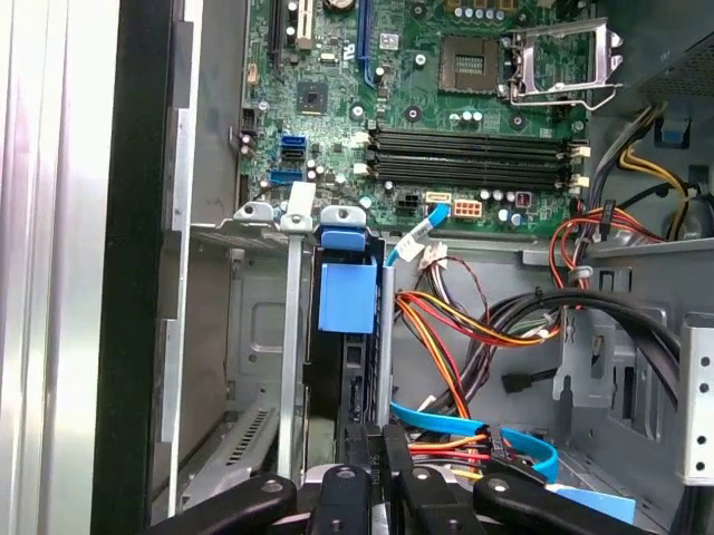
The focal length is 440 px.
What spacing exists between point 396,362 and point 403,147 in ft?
0.505

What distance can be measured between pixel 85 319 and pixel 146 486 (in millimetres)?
219

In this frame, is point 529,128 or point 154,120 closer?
point 154,120

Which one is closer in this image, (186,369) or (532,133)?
(186,369)

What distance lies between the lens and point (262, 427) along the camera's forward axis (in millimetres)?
270

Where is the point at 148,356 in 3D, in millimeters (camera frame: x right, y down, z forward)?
(-72, 29, 152)

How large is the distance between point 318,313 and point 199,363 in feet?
0.371

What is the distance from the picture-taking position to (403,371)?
1.063 ft

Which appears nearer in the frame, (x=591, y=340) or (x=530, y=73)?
(x=591, y=340)

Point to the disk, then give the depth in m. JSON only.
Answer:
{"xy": [355, 380], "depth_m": 0.174}

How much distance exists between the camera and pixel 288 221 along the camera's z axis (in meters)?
0.168

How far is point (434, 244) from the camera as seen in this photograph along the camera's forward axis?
316 mm

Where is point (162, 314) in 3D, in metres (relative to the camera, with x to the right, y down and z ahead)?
(-0.070, 0.015, 0.157)

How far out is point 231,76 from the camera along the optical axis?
0.288 m

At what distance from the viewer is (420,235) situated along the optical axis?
0.263 meters

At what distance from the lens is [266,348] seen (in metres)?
0.323

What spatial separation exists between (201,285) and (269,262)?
0.076 m

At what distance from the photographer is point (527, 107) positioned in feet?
1.029
